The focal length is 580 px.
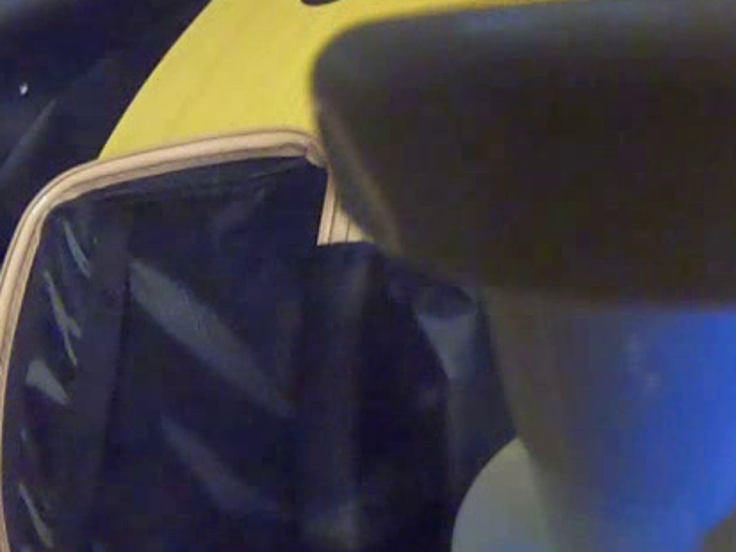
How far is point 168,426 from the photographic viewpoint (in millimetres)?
265

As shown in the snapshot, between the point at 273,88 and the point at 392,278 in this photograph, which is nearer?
the point at 392,278

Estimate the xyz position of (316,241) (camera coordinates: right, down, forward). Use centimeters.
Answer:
(-2.5, -1.8, 26.7)

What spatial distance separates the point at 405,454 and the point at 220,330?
11.1 cm

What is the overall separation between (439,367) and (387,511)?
8.4cm

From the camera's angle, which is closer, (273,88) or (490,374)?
(490,374)

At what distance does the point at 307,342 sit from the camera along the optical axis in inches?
9.77

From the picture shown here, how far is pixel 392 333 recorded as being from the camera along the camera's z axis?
0.261 meters

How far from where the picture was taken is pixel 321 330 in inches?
9.59

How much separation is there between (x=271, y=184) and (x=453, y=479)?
18.7 cm

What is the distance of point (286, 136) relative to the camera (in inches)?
11.52

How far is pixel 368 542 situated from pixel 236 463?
0.242 feet

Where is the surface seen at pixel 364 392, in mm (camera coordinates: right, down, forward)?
(-3, 53, 238)

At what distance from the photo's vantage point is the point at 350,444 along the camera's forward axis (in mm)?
226

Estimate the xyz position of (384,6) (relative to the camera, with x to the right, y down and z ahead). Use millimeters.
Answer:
(-15, -254, 448)

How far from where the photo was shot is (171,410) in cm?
26.8

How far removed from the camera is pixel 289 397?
0.249m

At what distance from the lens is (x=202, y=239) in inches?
11.86

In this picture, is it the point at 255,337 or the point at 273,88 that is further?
the point at 273,88

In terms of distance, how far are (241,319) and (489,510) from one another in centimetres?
20.8

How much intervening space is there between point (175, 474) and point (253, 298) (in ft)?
0.331
